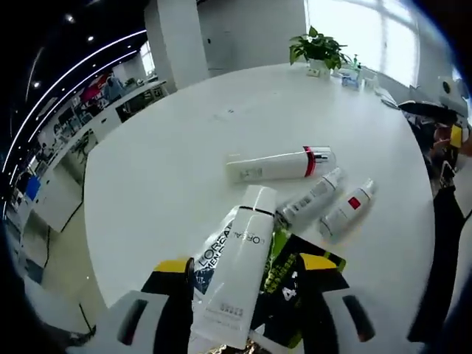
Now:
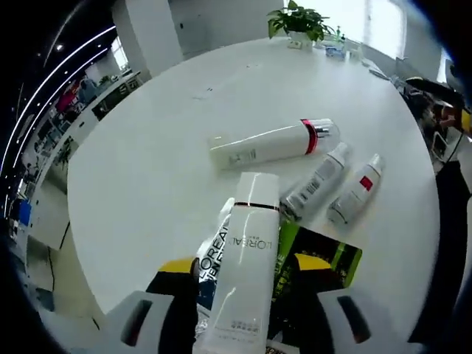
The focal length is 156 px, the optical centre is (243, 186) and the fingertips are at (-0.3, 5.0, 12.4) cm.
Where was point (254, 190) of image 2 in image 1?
[255, 199]
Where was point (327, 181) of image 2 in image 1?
[318, 198]
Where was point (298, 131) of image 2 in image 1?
[299, 156]
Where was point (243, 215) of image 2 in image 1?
[246, 216]
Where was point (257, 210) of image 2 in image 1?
[258, 214]
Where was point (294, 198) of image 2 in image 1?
[289, 209]
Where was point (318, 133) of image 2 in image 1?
[317, 159]
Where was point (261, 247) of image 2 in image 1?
[256, 242]
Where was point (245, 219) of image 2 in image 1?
[248, 219]
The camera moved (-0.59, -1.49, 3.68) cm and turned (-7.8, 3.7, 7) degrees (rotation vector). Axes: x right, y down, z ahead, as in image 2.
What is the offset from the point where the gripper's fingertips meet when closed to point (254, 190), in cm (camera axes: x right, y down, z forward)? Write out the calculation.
Match in image 1: (255, 199)
Lens distortion: small
Corrected for the turn = (255, 199) rotated by (7.8, -3.7, -7) degrees = (245, 177)
Parallax in y = 177 - 190 = -13 px
Pixels from centre = 177 - 186 = -9 px
Depth = (focal length · move down - pixels from centre · move ahead) / parallax = (156 · (-1.49) - (-9) · 3.68) / (-13) = (-232.44 - (-33.12)) / (-13) = -199.32 / (-13) = 15.3 cm
Right of the camera = (x - centre x) · depth / focal length = (254 - 243) · 15.3 / 156 = 1.1 cm
Down from the camera = (y - centre y) · depth / focal length = (190 - 186) · 15.3 / 156 = 0.4 cm
From the fingertips = (right, down, depth) - fingertips = (1.1, 0.4, 15.3) - (-0.3, 5.0, 12.4) = (1.4, -4.6, 2.9) cm
Between the fingers? no
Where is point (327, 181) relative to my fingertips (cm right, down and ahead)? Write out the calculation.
Match in image 1: (318, 198)
Lens distortion: too large to triangulate
Estimated depth ≈ 13.9 cm
Right of the camera ≈ 8.4 cm
Down from the camera ≈ -0.5 cm
From the fingertips = (right, down, depth) - fingertips = (8.4, -0.5, 13.9) - (-0.3, 5.0, 12.4) = (8.7, -5.5, 1.5) cm
Between the fingers? no
